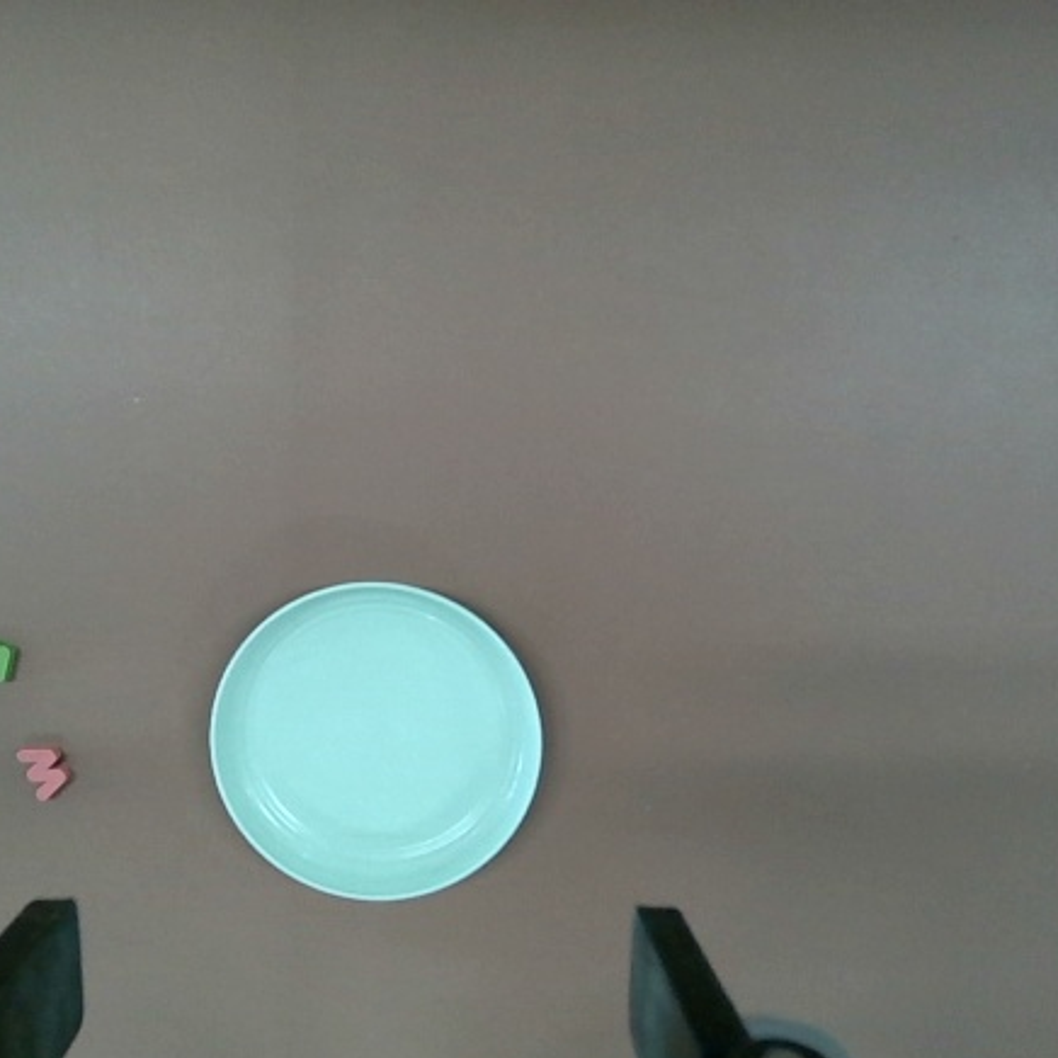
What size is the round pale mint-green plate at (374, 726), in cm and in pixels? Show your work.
True size: about 19.7 cm
Opposite edges: (212, 741), (539, 741)
Apparent size = 539 - 212 = 327 px
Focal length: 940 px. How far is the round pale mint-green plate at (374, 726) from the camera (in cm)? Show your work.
Distance from the camera = focal length * true size / apparent size = 940 * 19.7 / 327 = 56.6 cm
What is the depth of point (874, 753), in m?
0.568
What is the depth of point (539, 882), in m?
0.593
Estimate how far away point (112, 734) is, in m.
0.594
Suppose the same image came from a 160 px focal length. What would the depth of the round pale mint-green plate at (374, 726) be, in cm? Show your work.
Distance from the camera = focal length * true size / apparent size = 160 * 19.7 / 327 = 9.6 cm
